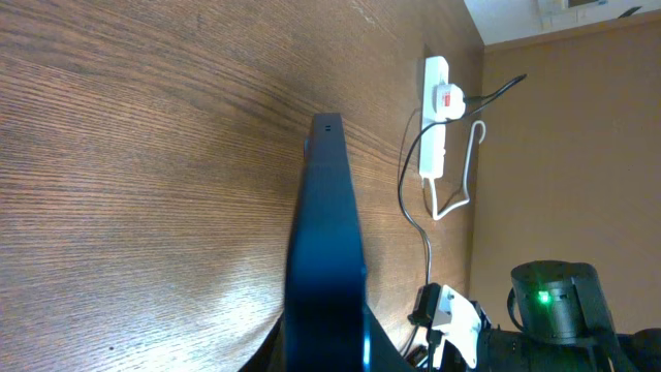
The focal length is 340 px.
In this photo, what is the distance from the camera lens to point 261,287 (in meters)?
0.289

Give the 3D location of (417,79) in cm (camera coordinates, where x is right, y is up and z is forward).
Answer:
(14.2, 17.6, 54.8)

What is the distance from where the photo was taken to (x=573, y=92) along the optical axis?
0.805 m

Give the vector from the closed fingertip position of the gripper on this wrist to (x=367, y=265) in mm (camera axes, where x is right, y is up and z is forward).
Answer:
(48, -69, 344)

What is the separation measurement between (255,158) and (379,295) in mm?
292

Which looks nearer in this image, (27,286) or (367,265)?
(27,286)

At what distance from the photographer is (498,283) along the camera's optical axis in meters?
0.872

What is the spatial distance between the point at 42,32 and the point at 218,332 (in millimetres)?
214

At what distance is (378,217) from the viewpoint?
45.8 cm

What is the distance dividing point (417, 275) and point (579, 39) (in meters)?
0.717

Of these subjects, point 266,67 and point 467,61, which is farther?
point 467,61

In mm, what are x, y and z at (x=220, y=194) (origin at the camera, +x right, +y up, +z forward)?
(-82, -6, 250)

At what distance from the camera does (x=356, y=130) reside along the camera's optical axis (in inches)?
15.85

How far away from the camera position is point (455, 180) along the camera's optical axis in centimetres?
75.5

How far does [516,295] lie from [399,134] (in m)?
0.265

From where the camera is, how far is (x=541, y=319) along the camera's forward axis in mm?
303

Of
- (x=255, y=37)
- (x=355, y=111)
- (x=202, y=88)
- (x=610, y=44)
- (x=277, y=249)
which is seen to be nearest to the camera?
(x=202, y=88)

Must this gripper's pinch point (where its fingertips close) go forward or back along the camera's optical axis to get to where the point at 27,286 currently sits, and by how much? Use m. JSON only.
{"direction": "forward", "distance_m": 0.067}

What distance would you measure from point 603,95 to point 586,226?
0.307m

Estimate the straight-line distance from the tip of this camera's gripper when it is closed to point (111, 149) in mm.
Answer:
165

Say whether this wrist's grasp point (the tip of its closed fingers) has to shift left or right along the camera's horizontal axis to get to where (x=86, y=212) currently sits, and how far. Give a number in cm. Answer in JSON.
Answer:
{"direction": "left", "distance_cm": 13.2}

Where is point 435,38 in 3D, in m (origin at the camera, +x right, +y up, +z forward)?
(0.190, 0.269, 0.607)

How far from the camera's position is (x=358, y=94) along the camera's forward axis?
15.87 inches

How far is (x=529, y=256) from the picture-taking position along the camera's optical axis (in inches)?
32.86

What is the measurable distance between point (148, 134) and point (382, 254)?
348mm

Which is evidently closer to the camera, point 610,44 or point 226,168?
point 226,168

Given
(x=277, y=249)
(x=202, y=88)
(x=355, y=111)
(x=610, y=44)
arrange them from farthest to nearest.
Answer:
1. (x=610, y=44)
2. (x=355, y=111)
3. (x=277, y=249)
4. (x=202, y=88)
